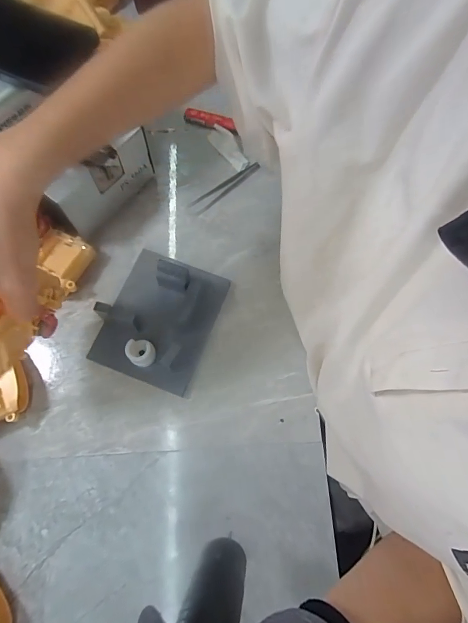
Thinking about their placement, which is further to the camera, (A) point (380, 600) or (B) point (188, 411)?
(B) point (188, 411)

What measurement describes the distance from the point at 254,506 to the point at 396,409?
0.655ft

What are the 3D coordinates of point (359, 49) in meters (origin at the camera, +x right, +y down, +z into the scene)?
(0.073, -0.152, 0.219)

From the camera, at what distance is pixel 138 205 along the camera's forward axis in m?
0.46

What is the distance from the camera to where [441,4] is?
18.8 cm

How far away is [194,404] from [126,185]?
0.26 meters

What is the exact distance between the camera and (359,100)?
0.23 m

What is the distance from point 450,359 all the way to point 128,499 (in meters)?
0.31

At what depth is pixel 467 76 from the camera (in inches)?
7.47

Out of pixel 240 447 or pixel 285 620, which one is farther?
pixel 240 447

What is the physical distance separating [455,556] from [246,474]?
199 mm

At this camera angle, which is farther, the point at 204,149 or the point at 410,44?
the point at 204,149

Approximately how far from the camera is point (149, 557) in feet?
1.12

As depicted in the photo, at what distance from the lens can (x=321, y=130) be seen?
26.0cm

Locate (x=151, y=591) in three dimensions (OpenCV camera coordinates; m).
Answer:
(-0.073, 0.250, 0.335)

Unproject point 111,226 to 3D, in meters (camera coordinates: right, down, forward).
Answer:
(-0.145, -0.100, 0.446)

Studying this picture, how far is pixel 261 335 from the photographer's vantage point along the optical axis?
1.337ft

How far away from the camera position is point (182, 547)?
1.119 ft

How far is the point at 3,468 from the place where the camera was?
1.195ft

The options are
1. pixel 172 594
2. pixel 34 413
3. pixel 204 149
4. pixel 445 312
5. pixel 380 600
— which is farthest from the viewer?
pixel 204 149

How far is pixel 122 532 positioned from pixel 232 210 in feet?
1.19

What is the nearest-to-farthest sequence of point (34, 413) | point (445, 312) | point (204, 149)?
point (445, 312), point (34, 413), point (204, 149)
